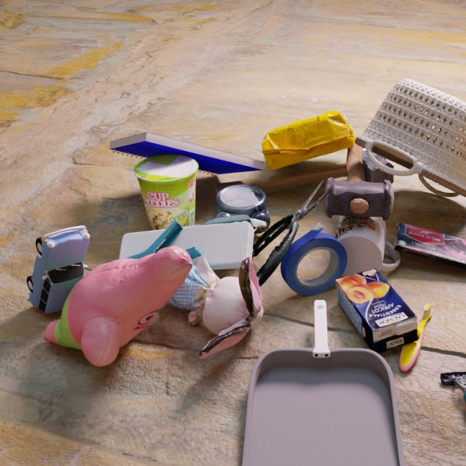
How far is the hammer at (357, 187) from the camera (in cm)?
105.6
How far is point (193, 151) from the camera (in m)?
1.11
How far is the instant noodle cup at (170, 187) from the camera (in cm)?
104.4
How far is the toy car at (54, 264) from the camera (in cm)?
84.0
